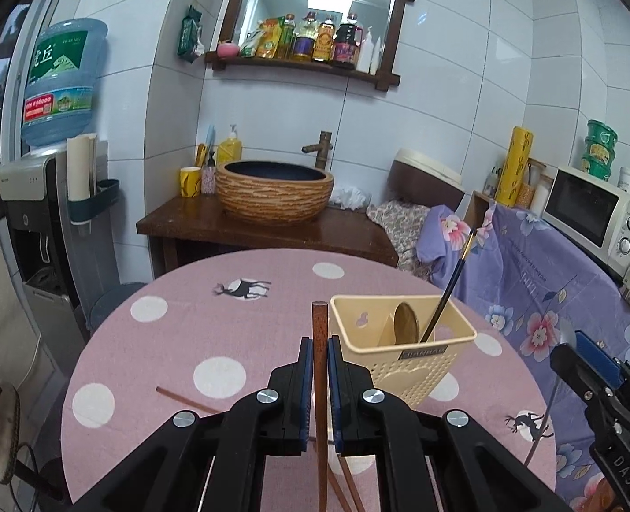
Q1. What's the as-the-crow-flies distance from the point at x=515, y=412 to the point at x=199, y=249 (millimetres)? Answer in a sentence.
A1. In the real scene, the point at x=515, y=412 and the point at x=199, y=249 are separated by 941 millimeters, point to point.

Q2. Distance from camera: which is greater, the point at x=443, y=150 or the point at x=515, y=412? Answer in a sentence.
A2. Given the point at x=443, y=150 and the point at x=515, y=412, the farther one from the lens is the point at x=443, y=150.

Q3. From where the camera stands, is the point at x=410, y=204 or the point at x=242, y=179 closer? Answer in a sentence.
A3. When the point at x=410, y=204 and the point at x=242, y=179 are compared by distance to the camera, the closer is the point at x=242, y=179.

